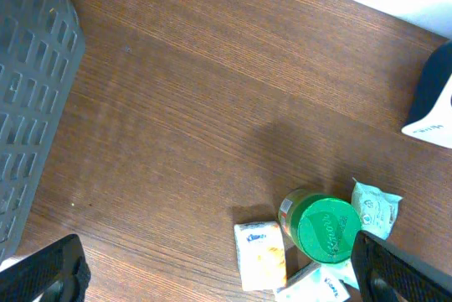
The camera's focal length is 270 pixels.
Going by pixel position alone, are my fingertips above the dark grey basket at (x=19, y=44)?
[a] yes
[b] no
[b] no
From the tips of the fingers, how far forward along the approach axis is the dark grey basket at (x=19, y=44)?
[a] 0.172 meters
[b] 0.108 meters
[a] 0.172 meters
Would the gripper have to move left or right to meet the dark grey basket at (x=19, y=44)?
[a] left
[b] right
[a] left
